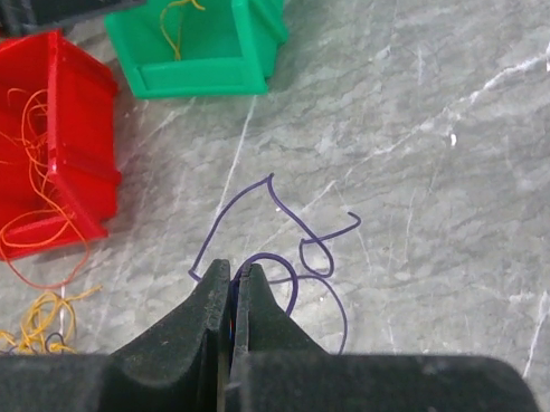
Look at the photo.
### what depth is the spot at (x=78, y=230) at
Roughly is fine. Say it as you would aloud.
Thirty-eight centimetres.

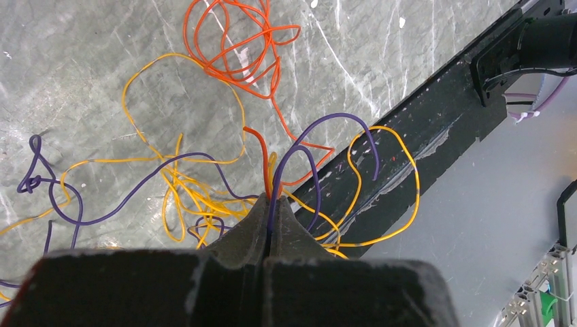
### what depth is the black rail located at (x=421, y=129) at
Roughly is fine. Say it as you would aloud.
Thirty-five centimetres.

